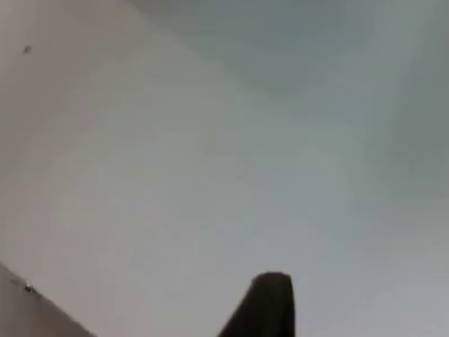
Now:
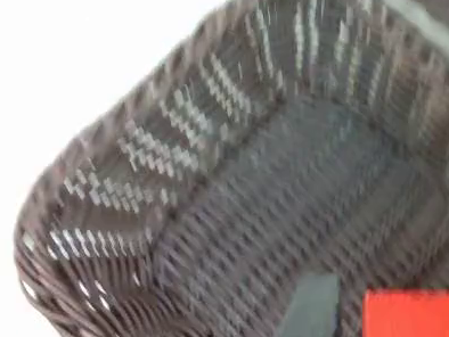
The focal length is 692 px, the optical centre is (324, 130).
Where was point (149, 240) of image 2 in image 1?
out of view
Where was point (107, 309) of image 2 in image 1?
out of view
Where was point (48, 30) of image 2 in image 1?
out of view
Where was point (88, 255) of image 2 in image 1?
out of view
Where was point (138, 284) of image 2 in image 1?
out of view
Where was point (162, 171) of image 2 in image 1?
out of view
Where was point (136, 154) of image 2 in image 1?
out of view
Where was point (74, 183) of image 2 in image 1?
out of view
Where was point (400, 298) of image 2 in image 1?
out of view
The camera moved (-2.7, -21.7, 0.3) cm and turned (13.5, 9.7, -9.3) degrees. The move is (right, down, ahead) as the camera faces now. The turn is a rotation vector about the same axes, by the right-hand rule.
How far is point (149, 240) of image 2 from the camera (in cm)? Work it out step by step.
Same point in image 1: out of view, so can't triangulate
Depth by eye ≈ 33.9 cm
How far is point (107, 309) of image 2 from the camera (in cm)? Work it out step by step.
Same point in image 1: out of view, so can't triangulate
Depth by eye ≈ 29.9 cm
